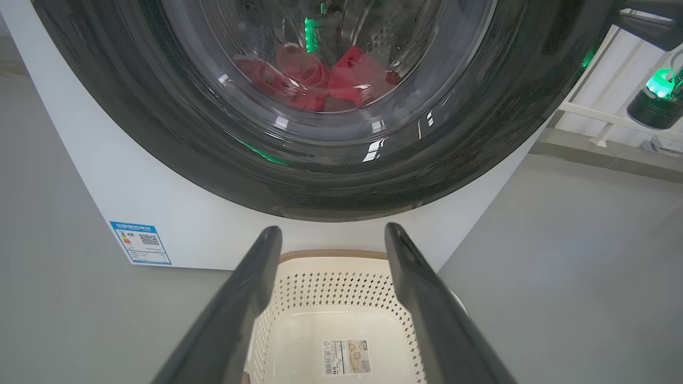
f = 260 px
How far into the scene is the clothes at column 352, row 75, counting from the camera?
approx. 0.326m

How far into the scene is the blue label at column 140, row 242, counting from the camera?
approx. 0.386m

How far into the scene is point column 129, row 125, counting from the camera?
approx. 0.234m

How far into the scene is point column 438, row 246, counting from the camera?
approx. 0.451m

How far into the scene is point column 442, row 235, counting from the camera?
approx. 0.429m

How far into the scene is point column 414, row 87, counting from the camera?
approx. 0.300m

